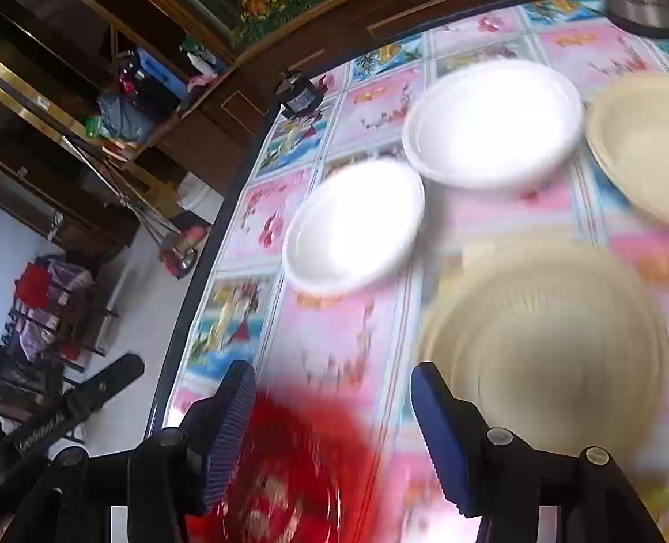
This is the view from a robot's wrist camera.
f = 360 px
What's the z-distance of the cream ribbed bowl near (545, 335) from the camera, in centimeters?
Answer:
It's roughly 19.3 centimeters from the lens.
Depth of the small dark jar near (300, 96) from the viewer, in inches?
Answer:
I'd estimate 19.7 inches.
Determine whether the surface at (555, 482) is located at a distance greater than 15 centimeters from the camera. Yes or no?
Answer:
no
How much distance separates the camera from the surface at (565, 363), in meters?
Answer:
It's about 0.178 meters away.
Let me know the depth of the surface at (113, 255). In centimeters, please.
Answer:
It's roughly 358.7 centimeters from the lens.
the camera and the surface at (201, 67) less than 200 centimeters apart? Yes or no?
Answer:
yes
